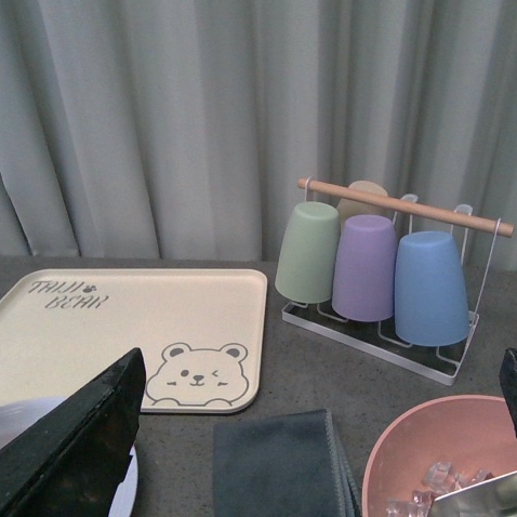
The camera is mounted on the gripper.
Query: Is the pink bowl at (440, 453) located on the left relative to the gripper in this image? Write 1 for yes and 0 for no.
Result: 0
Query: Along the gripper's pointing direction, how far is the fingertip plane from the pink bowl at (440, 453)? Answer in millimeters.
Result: It's 147 mm.
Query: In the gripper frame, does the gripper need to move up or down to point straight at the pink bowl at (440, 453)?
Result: It's down in the gripper's frame.
